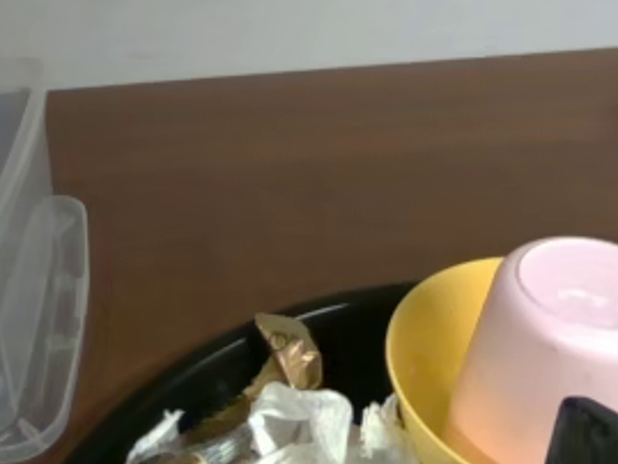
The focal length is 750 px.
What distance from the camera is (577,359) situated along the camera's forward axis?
23.4 centimetres

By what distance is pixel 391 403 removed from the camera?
0.27m

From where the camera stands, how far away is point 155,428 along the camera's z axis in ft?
0.98

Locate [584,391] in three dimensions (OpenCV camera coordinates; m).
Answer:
(0.080, 0.046, 0.238)

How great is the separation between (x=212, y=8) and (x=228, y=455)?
0.41 metres

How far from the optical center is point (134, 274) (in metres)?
0.40

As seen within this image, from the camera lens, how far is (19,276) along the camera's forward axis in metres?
0.30

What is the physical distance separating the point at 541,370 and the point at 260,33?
1.398 ft

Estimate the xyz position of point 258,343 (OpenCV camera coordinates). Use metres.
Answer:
(-0.023, 0.048, 0.329)

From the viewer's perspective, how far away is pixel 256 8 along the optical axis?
587 millimetres

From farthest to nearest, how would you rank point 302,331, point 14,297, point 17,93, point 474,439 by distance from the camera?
point 17,93
point 302,331
point 14,297
point 474,439

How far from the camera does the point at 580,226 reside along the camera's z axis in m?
0.44

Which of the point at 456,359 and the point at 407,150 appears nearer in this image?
the point at 456,359

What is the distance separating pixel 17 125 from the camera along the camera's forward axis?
39.6cm

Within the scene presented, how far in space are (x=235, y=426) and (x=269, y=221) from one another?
0.17 meters

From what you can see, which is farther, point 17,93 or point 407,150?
point 407,150

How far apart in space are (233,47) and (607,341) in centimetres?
43.8

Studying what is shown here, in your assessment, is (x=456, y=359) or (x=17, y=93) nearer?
(x=456, y=359)

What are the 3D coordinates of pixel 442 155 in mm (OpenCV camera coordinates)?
(85, -51, 507)

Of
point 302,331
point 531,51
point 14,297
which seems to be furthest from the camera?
point 531,51

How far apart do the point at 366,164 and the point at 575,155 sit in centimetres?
13.3

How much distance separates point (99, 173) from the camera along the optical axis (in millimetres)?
486

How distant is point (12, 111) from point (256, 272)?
16.0 cm
